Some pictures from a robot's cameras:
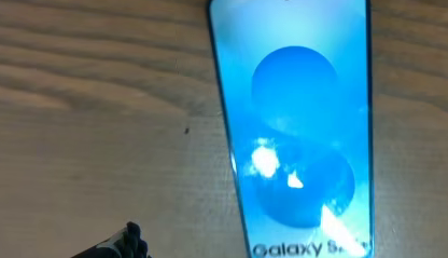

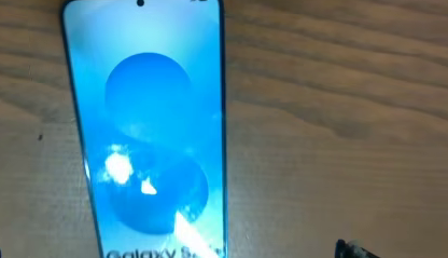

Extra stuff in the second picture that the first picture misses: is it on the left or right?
Right

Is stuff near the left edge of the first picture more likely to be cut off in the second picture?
Yes

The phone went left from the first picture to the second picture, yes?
Yes

